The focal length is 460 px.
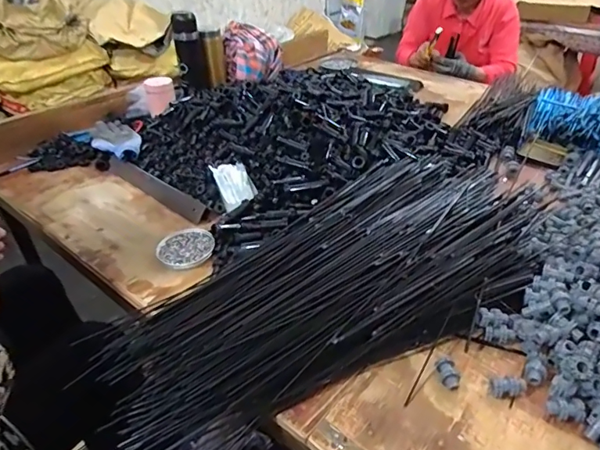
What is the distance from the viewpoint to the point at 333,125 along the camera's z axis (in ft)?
3.021

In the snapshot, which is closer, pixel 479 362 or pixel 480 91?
pixel 479 362

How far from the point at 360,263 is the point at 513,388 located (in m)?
0.233

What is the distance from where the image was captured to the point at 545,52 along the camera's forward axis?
202.1cm

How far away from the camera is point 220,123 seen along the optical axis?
3.196 ft

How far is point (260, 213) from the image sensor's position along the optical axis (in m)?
0.781

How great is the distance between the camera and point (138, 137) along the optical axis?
3.376 ft

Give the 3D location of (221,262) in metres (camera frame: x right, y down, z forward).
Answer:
(-0.118, 0.056, 0.703)

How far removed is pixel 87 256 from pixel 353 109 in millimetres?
603

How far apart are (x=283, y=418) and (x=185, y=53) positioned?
953 mm

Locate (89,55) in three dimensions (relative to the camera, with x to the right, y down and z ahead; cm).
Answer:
(-87.0, -70.9, 194.0)

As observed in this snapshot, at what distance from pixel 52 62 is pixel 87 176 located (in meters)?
1.204

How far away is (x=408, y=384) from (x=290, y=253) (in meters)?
0.235

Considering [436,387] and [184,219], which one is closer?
[436,387]

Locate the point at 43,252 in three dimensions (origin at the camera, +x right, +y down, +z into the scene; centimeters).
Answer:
(-83.5, 8.9, 155.1)

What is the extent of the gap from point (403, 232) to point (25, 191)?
729 millimetres

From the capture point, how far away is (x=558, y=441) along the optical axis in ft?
1.536

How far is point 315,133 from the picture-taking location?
2.975 ft

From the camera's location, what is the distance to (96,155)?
101.8 cm

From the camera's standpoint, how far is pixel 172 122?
3.456 ft

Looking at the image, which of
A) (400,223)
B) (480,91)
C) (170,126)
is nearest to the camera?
(400,223)

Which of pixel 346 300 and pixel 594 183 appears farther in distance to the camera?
pixel 594 183

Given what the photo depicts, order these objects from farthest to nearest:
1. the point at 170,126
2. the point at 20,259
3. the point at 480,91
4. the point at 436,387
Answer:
the point at 480,91 > the point at 170,126 > the point at 20,259 > the point at 436,387
